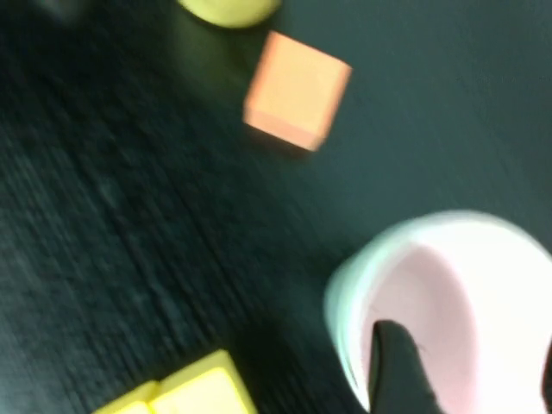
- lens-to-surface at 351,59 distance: 0.304 m.
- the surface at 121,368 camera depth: 0.276 m.
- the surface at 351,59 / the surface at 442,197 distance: 0.096 m.
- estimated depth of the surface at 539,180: 0.309 m.
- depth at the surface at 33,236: 0.278 m.
